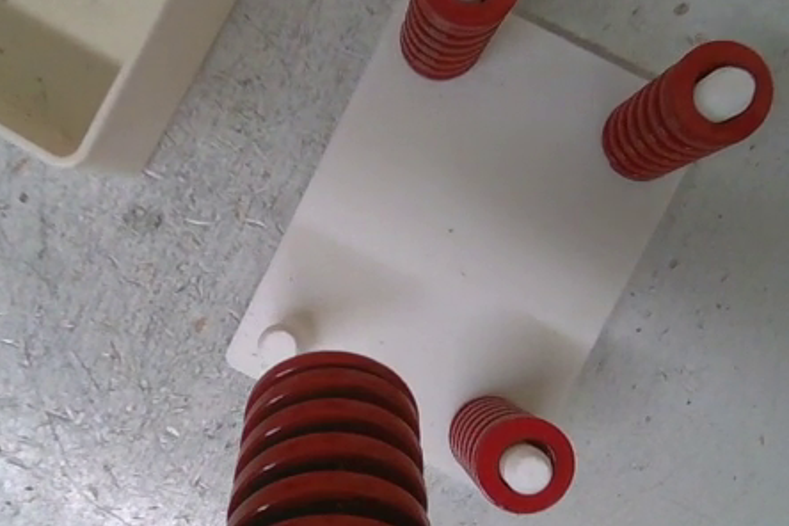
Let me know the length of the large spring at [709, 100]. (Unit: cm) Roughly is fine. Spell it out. Five centimetres.
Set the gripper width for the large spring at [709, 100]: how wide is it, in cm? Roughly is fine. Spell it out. Three centimetres.
